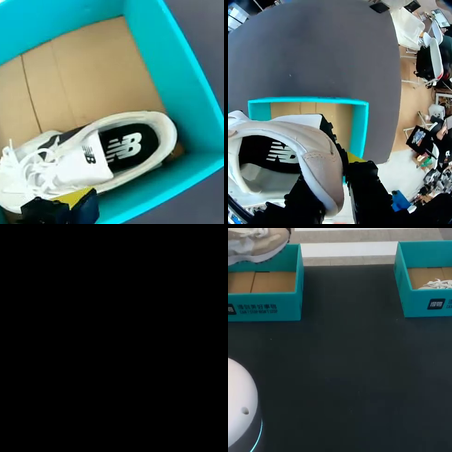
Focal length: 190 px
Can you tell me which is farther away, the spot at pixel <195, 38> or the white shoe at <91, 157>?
The spot at pixel <195, 38>
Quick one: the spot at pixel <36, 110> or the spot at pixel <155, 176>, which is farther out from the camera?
The spot at pixel <36, 110>
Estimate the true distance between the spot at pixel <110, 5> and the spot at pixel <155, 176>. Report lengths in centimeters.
28.8 cm
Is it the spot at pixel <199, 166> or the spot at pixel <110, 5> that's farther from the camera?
The spot at pixel <110, 5>
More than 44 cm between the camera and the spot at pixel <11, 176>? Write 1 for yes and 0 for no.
0
